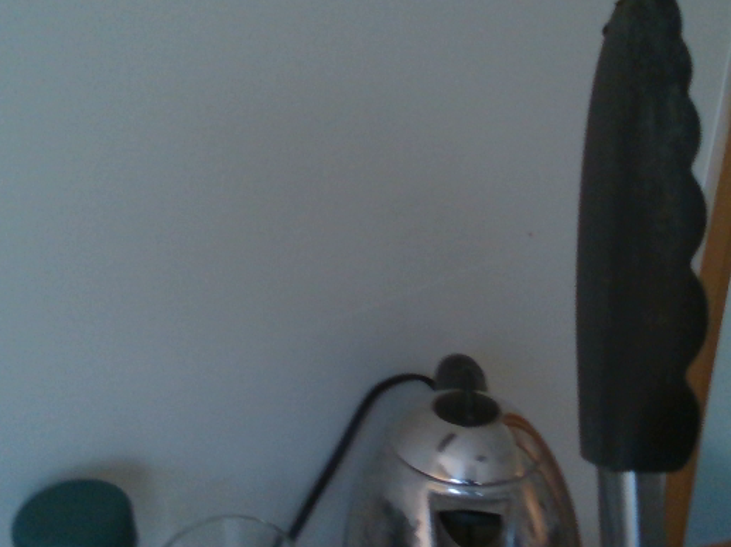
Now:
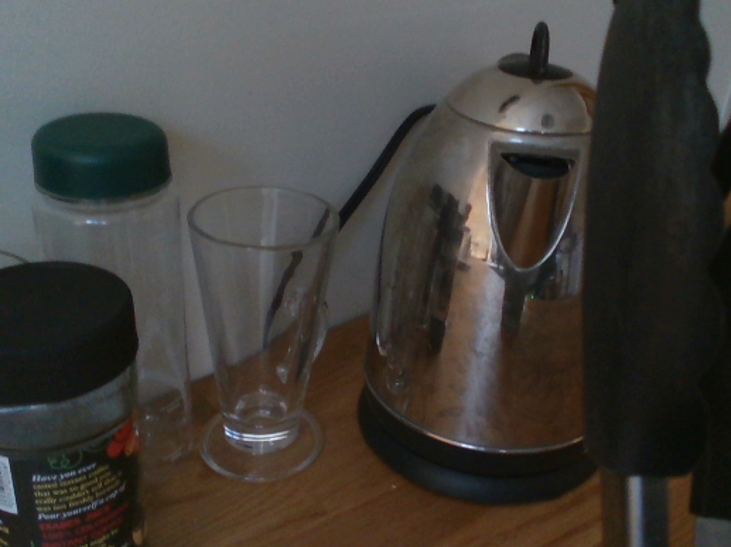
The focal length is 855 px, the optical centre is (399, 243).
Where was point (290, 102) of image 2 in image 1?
[254, 425]
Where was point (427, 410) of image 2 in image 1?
out of view
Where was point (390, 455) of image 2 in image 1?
out of view
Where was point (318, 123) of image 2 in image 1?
[282, 435]
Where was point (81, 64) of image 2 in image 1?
[58, 439]
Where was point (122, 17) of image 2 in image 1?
[95, 394]
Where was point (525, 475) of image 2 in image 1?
out of view
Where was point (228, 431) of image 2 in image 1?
out of view
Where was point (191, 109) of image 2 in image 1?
[161, 452]
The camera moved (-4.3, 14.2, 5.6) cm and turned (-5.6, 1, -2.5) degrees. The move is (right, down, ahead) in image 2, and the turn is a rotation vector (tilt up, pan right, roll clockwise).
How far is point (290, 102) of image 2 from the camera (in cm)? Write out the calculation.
Same point in image 1: (254, 425)
Lens distortion: small
Corrected for the turn = (254, 425) rotated by (5.6, -1, 2.5) degrees = (235, 333)
Shift in y = 333 − 102 = 231 px
Pixels from centre = 333 − 243 = 90 px
Depth = (focal length × move down − pixels from centre × move ahead) ÷ shift = (855 × 14.2 − 90 × 5.6) ÷ 231 = (12141 − 504) ÷ 231 = 11637 ÷ 231 = 50.4 cm
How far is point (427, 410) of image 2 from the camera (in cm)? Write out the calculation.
Same point in image 1: out of view, so can't triangulate
Depth by eye ≈ 47.7 cm
